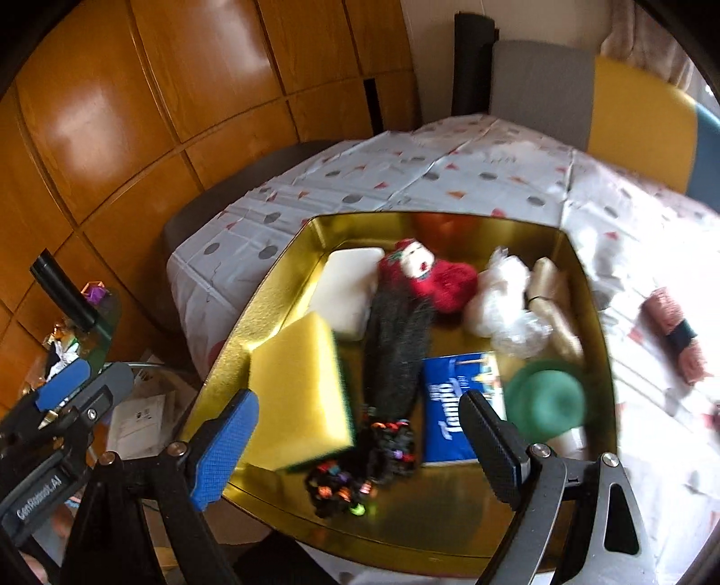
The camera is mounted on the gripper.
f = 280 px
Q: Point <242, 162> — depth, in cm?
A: Around 74.8 cm
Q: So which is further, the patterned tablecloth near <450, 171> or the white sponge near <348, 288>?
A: The patterned tablecloth
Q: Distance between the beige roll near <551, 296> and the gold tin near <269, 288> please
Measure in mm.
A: Around 251 mm
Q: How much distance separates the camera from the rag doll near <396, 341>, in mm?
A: Around 182 mm
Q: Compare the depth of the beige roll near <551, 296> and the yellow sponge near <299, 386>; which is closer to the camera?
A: The yellow sponge
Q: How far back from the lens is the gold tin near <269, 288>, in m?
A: Around 0.245 m
